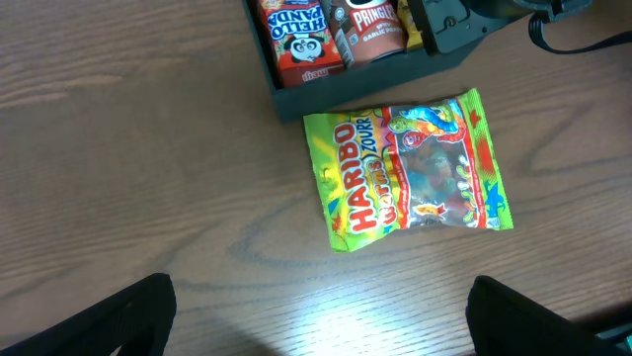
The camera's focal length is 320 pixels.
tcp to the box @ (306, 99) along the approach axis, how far roughly 22.1 centimeters
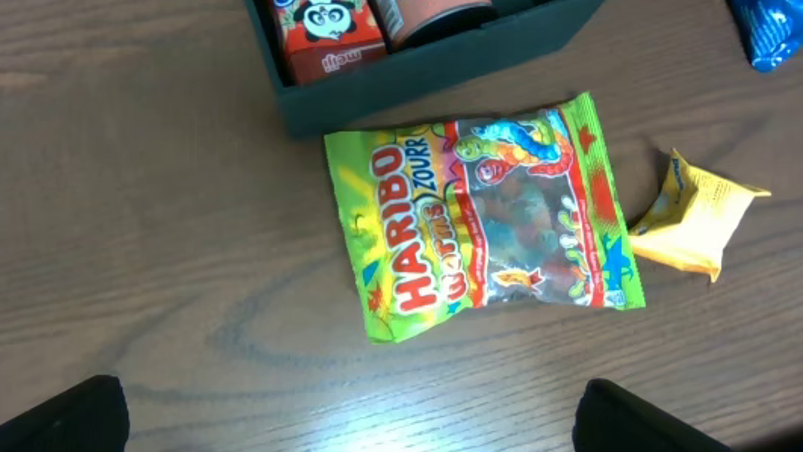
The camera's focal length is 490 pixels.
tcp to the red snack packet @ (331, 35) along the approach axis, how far roughly 24.7 centimeters
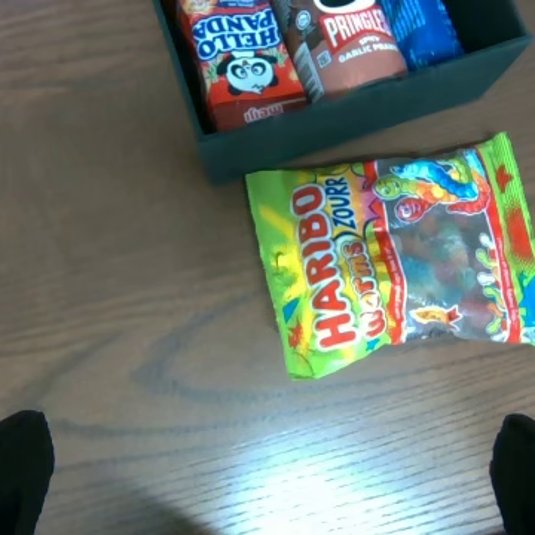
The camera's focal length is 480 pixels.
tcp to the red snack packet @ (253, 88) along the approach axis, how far roughly 24.5 centimeters
